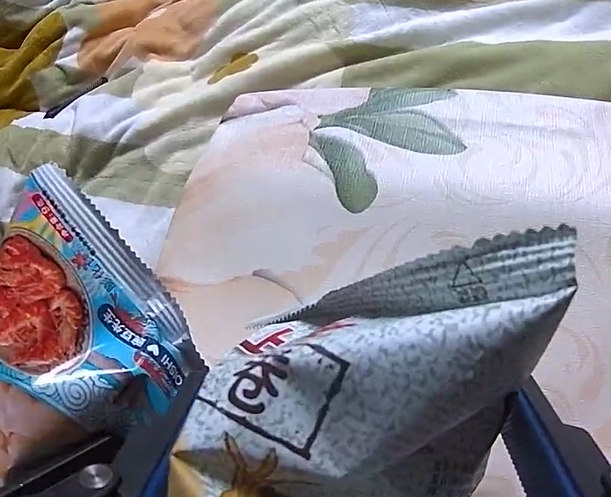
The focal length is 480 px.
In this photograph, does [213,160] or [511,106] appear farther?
[213,160]

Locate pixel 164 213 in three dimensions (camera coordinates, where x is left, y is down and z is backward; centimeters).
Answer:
(13.8, -3.4, -45.0)

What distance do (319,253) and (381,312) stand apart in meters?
0.086

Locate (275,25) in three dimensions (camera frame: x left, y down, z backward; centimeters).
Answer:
(3.6, -23.8, -47.0)

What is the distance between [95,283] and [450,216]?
0.110 metres

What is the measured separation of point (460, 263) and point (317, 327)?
0.027 metres

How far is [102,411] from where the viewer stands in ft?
0.342

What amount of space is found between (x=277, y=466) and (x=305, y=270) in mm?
96

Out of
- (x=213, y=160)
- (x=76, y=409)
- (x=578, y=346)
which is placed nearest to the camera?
(x=76, y=409)

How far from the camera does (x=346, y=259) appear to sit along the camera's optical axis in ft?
0.527

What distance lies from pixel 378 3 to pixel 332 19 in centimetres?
4.9

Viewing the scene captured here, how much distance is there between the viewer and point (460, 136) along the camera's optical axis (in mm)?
160

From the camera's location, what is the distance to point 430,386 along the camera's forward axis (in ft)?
0.227

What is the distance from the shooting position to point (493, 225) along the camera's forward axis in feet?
0.472

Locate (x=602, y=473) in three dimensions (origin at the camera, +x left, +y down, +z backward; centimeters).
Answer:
(-5.2, 4.0, -6.5)

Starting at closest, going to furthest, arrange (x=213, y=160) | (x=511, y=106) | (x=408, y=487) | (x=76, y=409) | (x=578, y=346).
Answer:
(x=408, y=487) → (x=76, y=409) → (x=578, y=346) → (x=511, y=106) → (x=213, y=160)

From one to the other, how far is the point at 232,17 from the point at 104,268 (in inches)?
19.00

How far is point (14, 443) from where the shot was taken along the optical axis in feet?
0.313

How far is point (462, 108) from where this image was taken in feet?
0.537

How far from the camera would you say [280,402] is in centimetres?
7.5

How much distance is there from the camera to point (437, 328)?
0.226ft

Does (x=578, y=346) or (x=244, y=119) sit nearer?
(x=578, y=346)
